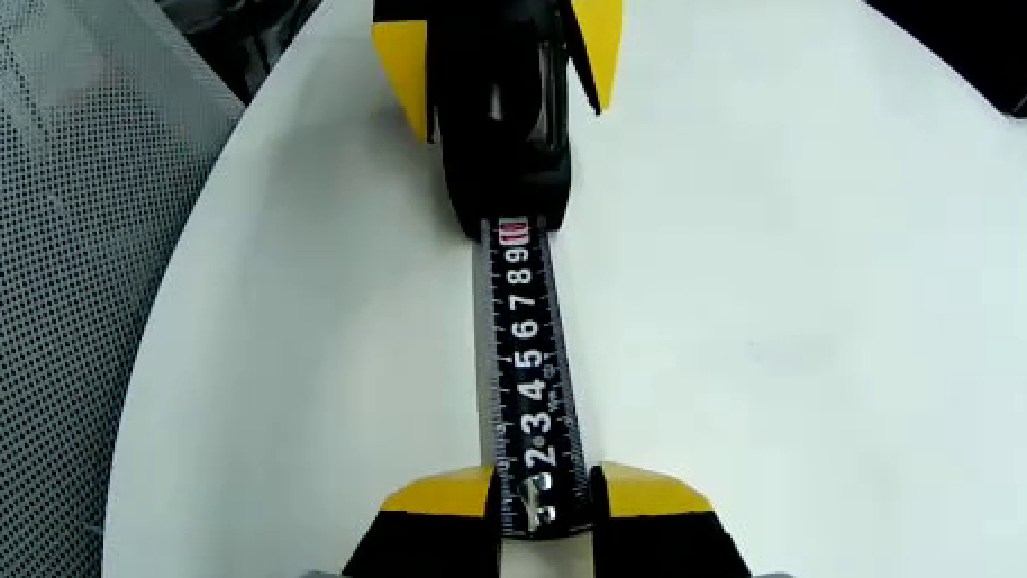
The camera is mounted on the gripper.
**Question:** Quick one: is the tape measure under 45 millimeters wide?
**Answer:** Yes

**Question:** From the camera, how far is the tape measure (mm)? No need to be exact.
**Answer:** Around 116 millimeters

